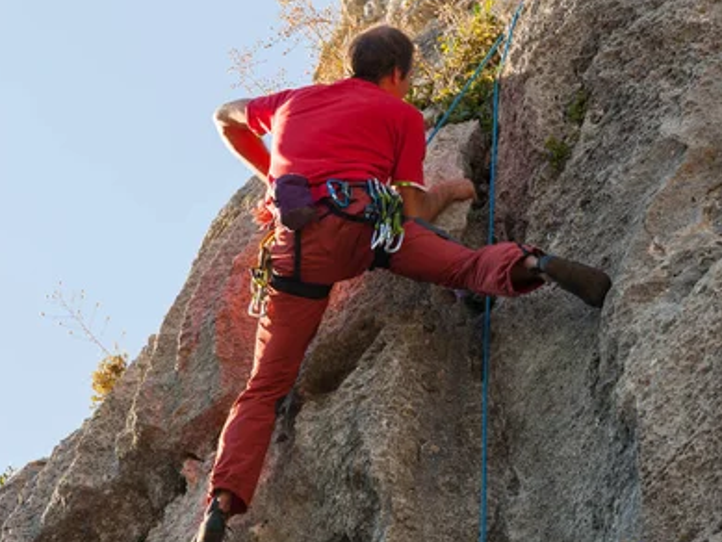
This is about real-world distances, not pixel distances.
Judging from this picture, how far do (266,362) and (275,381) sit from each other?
104 millimetres

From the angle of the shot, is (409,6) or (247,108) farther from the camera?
(409,6)

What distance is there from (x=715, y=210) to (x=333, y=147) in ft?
6.34

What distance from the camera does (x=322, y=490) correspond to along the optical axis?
290 inches

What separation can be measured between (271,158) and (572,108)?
1.64m

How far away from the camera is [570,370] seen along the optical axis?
6.89 m

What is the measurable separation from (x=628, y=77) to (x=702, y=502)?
2.92 meters

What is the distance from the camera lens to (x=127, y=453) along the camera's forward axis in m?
8.48

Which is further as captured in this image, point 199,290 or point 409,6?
point 409,6

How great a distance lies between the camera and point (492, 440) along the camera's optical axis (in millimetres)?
7149

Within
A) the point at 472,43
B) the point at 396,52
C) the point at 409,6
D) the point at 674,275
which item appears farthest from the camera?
the point at 409,6

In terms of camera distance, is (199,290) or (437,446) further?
(199,290)

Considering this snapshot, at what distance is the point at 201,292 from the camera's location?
867 centimetres

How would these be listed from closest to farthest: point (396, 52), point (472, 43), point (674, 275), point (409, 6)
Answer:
1. point (674, 275)
2. point (396, 52)
3. point (472, 43)
4. point (409, 6)

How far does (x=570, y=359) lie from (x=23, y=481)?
4493 mm

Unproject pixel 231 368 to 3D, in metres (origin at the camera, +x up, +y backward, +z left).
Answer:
(-0.54, -8.24, 0.72)

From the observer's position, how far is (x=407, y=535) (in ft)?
22.0

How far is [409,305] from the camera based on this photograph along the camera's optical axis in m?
7.75

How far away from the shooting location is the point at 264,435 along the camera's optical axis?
23.7ft

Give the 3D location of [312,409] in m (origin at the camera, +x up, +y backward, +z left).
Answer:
(-0.72, -7.69, 0.25)

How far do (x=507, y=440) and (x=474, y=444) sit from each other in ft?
0.57

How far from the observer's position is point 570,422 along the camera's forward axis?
6707 millimetres

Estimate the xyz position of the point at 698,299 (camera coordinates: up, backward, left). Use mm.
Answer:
(-116, -5976, -1362)
